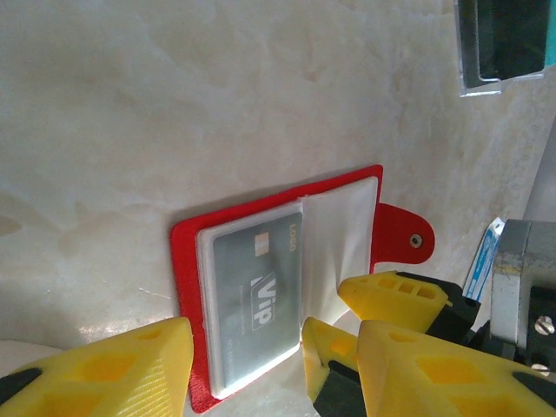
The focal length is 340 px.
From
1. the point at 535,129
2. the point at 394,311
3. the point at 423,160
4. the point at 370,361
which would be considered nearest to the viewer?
the point at 370,361

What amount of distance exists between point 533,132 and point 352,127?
47.1cm

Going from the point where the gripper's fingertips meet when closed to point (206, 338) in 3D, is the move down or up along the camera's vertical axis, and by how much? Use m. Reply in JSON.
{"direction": "down", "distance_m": 0.026}

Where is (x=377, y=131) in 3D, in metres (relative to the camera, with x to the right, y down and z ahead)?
(0.070, -0.053, 0.227)

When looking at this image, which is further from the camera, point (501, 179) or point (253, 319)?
point (501, 179)

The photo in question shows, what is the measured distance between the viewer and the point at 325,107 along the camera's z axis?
0.187 meters

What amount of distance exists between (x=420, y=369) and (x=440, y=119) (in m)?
0.272

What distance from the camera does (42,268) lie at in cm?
11.3

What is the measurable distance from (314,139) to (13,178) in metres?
0.136

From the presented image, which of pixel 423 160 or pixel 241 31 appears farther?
pixel 423 160

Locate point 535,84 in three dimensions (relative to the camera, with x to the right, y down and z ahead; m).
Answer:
(0.358, -0.172, 0.459)

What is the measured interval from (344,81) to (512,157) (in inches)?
15.59

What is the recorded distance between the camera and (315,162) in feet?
0.632

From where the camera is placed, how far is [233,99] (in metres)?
0.147

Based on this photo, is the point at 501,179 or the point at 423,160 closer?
the point at 423,160

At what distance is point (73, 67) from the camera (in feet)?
0.345

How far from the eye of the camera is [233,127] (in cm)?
15.0

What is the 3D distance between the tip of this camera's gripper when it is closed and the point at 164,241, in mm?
69

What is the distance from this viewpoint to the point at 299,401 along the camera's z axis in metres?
0.242

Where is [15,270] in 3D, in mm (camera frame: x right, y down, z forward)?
(-82, 19, 107)

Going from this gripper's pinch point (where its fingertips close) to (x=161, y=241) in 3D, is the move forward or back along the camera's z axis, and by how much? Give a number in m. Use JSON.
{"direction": "forward", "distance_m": 0.046}

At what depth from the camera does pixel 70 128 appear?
109 mm

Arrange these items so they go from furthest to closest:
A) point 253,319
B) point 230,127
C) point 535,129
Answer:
point 535,129 → point 253,319 → point 230,127

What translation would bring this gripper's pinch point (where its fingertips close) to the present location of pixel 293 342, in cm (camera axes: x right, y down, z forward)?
(1.2, 4.4, 10.8)

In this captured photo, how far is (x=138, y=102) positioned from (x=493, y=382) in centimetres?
12.6

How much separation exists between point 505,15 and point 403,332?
0.282m

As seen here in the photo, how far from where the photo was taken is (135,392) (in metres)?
0.058
